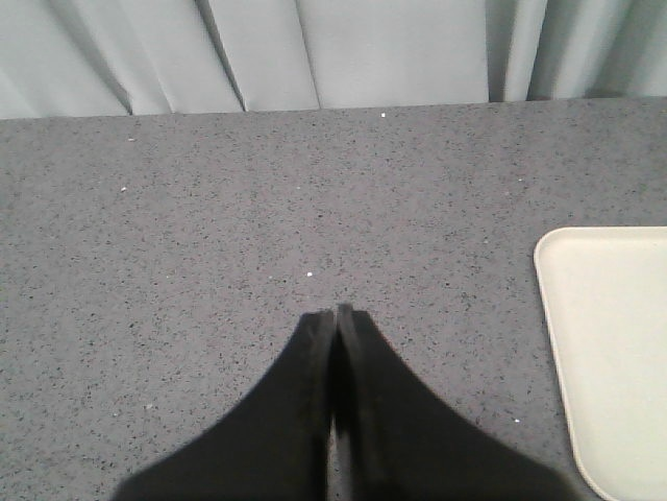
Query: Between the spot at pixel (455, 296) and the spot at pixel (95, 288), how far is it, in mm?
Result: Approximately 323 mm.
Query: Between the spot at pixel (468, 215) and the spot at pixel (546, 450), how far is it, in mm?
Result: Approximately 209 mm.
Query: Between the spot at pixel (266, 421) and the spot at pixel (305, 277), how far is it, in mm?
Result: Approximately 385 mm.
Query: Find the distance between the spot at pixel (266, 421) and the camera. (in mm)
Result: Approximately 73 mm.
